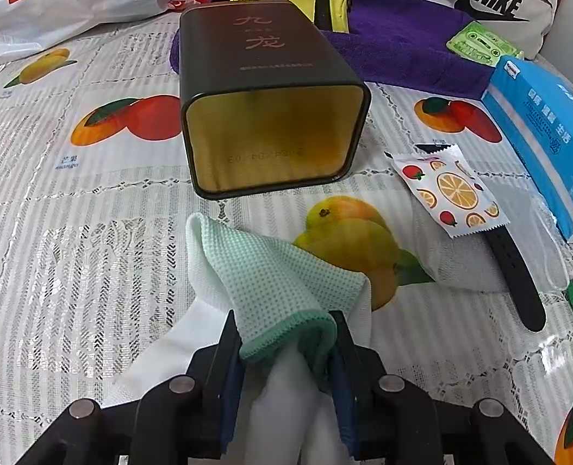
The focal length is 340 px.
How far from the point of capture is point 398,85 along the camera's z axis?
245 millimetres

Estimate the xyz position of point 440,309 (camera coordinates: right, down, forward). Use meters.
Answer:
(0.070, 0.035, 0.137)

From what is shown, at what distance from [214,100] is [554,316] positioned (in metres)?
0.201

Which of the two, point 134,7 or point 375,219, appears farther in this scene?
point 134,7

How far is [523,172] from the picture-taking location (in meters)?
0.205

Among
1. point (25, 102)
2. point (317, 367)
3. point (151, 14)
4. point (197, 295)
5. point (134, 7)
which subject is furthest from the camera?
point (151, 14)

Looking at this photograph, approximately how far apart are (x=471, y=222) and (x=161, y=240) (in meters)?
0.155

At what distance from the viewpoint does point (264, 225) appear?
158 millimetres

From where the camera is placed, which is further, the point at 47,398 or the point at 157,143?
the point at 157,143

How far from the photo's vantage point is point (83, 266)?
5.32 inches

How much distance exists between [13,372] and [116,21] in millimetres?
361

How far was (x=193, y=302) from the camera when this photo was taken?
13.0 centimetres

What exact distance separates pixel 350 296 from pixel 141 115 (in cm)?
17.6

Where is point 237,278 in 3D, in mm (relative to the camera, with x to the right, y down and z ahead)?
(-16, 15, 107)

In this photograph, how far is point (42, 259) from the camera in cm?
13.5

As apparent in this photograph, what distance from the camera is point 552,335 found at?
0.130 metres

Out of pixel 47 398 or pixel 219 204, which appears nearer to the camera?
pixel 47 398

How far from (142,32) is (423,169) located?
0.308 m

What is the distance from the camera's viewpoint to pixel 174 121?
197 millimetres

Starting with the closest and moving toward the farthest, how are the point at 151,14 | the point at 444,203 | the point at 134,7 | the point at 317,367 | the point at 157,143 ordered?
the point at 317,367, the point at 444,203, the point at 157,143, the point at 134,7, the point at 151,14

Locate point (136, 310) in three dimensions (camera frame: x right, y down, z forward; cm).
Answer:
(-6.2, 3.3, 12.7)

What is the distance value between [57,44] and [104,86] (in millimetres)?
166

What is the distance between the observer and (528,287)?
14.3 centimetres
